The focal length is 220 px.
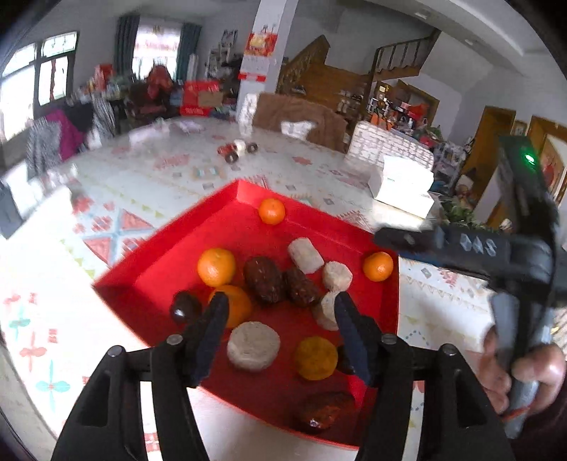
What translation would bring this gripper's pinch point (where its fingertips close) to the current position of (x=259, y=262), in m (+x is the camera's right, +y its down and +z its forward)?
(-0.019, -0.014, 0.060)

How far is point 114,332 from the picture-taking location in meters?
0.129

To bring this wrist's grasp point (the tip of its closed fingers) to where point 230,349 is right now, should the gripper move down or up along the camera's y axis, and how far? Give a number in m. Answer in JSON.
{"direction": "down", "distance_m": 0.037}

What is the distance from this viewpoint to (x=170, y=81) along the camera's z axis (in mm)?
2330

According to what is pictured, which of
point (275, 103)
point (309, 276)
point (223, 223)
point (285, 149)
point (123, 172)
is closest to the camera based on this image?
point (309, 276)

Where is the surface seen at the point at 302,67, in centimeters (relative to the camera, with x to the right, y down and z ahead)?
(36.6, -306.4, 300.7)

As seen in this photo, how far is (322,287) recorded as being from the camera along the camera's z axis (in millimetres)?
217

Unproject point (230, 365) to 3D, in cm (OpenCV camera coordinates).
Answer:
(-3.8, 9.4, 13.9)

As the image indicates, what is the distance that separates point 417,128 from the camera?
2.229m

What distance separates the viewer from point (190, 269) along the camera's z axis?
0.647 ft

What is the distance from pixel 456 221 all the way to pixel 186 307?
0.562 meters

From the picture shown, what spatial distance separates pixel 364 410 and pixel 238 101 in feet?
9.322

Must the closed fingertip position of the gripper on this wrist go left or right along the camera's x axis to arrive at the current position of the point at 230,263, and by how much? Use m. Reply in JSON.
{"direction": "left", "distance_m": 0.045}

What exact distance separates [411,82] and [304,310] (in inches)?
201.82

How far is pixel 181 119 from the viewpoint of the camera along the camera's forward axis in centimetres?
67.3

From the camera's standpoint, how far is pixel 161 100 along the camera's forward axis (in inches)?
99.00

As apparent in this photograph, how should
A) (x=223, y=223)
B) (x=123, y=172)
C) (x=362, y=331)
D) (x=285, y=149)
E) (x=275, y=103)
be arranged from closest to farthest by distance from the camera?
(x=362, y=331) → (x=223, y=223) → (x=123, y=172) → (x=285, y=149) → (x=275, y=103)

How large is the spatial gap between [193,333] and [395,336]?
0.080 m

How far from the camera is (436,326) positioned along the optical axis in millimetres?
203

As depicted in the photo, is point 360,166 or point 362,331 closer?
point 362,331

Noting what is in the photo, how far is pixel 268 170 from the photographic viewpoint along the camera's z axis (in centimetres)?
41.9

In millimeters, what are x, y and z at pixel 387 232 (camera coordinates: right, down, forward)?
(80, -5, 153)

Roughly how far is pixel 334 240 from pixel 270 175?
0.196 m

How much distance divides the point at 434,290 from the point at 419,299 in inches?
1.85

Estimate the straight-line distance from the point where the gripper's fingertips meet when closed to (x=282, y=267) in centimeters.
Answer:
9.6

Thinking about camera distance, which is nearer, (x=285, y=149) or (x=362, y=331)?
(x=362, y=331)
